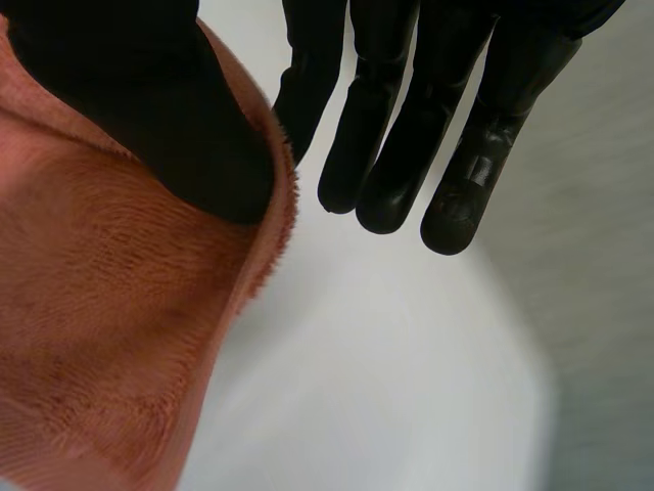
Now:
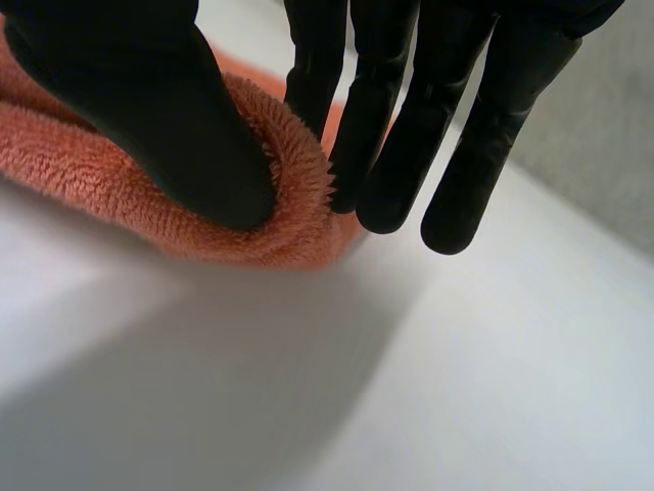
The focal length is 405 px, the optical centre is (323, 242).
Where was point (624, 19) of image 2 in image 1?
[558, 93]
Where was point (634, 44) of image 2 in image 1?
[557, 117]
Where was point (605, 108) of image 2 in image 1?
[518, 163]
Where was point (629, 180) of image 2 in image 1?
[514, 230]
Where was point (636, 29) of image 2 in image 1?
[563, 105]
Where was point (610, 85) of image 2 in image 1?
[529, 144]
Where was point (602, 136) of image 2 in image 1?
[507, 185]
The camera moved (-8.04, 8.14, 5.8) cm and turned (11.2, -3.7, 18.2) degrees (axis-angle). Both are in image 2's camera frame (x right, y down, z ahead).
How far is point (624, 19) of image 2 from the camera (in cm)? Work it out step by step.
In image 1: (558, 93)
Lens distortion: small
With the camera's turn undone = (558, 93) rotated by (-11.2, 3.7, -18.2) degrees = (531, 107)
Shift in x = 531 - 624 = -93 px
Pixels from centre = 531 - 323 = 208 px
Depth = (focal length * move right - pixels from centre * move ahead) / shift = (405 * (-8.04) - 208 * 5.8) / (-93) = (-3256.2 - 1206.4) / (-93) = -4462.6 / (-93) = 48.0 cm
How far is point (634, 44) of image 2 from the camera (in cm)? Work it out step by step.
In image 1: (557, 117)
Lens distortion: small
With the camera's turn undone = (557, 117) rotated by (-11.2, 3.7, -18.2) degrees = (540, 127)
Shift in x = 540 - 634 = -94 px
Pixels from centre = 540 - 323 = 217 px
Depth = (focal length * move right - pixels from centre * move ahead) / shift = (405 * (-8.04) - 217 * 5.8) / (-94) = (-3256.2 - 1258.6) / (-94) = -4514.8 / (-94) = 48.0 cm
